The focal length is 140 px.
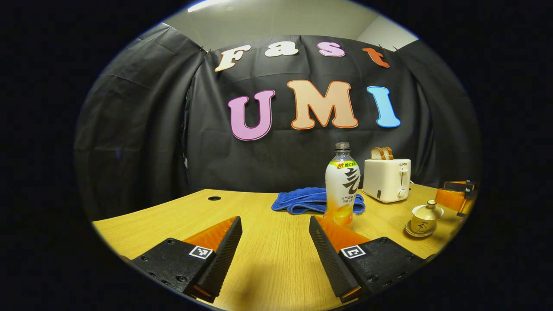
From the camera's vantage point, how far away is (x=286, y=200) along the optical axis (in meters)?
0.459

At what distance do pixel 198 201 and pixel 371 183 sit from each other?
28.38 inches

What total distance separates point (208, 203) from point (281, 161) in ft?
1.477

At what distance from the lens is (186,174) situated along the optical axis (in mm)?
732

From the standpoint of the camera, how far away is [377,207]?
0.360m

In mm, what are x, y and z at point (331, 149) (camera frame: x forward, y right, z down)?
(711, 292, -50)

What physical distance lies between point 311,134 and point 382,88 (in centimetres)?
65.5

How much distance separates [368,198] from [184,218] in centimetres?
68.4

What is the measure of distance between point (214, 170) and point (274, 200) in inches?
18.01

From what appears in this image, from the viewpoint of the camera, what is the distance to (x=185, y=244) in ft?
0.208

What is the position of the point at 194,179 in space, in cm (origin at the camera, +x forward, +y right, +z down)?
(74.5, -52.1, 15.1)

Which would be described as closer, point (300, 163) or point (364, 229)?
point (364, 229)

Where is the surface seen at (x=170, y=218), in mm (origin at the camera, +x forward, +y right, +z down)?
(282, -317, 205)

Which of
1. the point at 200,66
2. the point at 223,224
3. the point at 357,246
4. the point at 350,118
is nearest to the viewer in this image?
the point at 357,246

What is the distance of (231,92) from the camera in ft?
2.659

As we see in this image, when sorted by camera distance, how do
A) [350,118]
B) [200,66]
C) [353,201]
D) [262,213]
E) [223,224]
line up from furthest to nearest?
[200,66] → [350,118] → [262,213] → [353,201] → [223,224]

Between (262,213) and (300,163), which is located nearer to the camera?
(262,213)

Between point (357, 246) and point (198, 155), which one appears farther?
point (198, 155)

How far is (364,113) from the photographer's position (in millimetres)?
664

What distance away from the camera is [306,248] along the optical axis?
209mm

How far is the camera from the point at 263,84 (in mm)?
759

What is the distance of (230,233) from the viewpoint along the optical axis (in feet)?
0.339

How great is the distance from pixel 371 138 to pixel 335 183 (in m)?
0.655
